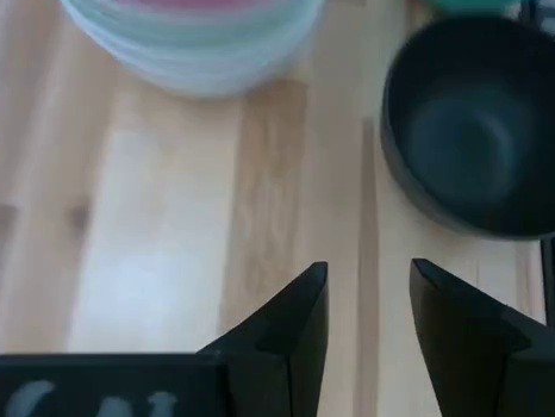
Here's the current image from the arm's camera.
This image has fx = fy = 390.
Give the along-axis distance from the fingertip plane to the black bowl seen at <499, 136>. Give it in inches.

About 7.8 in

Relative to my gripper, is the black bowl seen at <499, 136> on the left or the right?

Right

